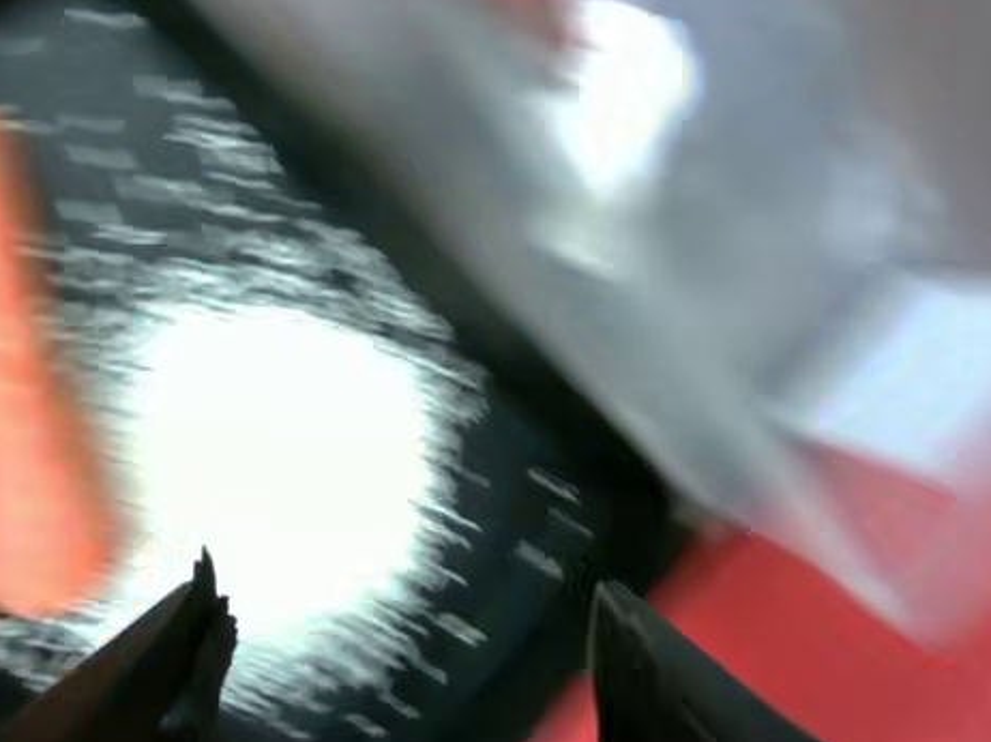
the carrot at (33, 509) distance from fingertips ... 11.0 cm
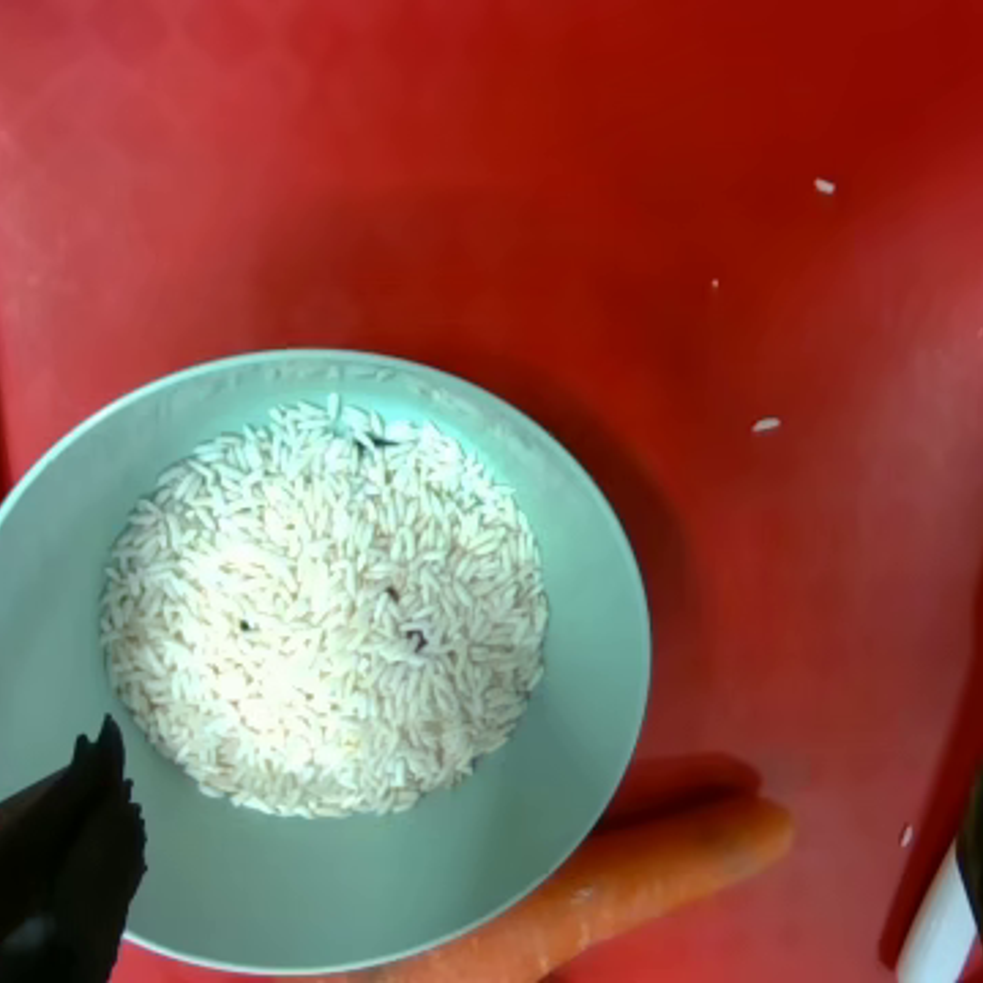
the red tray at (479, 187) distance from fingertips ... 13.5 cm
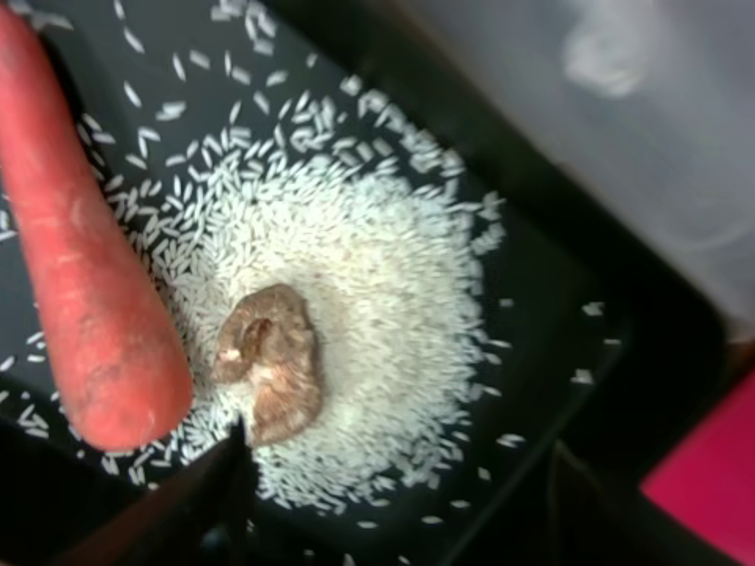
the carrot distance from fingertips ... 8.9 cm
